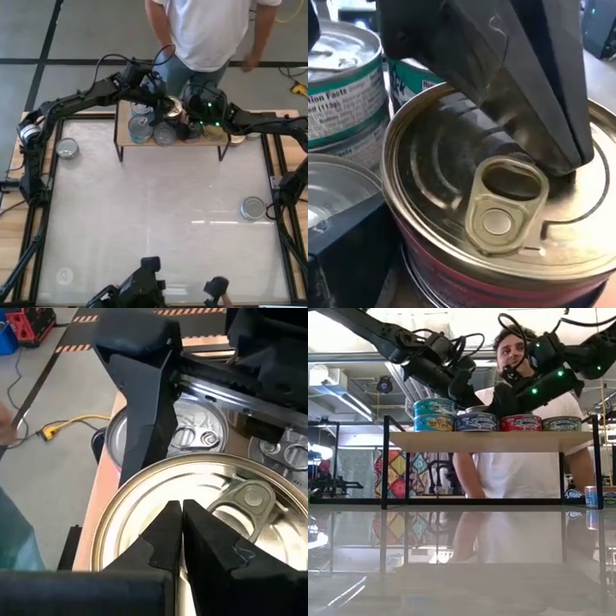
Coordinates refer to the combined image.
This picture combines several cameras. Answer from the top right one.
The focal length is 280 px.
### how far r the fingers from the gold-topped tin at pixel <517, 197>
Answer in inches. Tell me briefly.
The gold-topped tin at pixel <517, 197> lies roughly 1.1 in from the fingertips.

